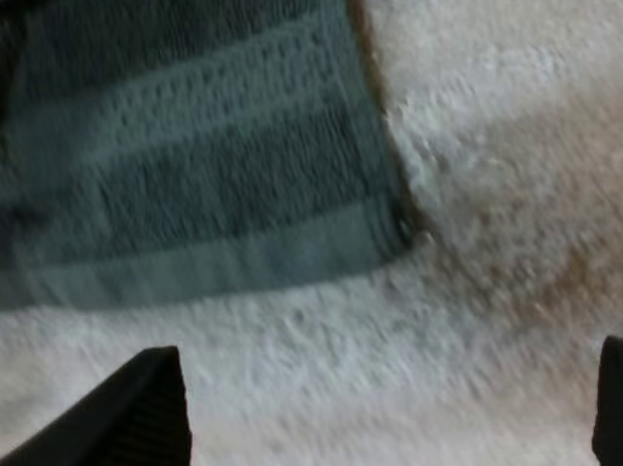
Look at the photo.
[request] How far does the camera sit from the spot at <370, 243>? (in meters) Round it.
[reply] 0.22 m
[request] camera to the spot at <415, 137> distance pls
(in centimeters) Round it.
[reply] 21 cm
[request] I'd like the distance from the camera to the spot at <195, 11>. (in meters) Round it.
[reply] 0.24 m
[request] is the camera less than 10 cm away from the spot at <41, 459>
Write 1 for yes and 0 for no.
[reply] 1
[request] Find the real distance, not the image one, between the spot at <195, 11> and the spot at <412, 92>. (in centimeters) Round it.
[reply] 8 cm
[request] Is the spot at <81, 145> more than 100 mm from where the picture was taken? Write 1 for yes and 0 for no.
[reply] 1
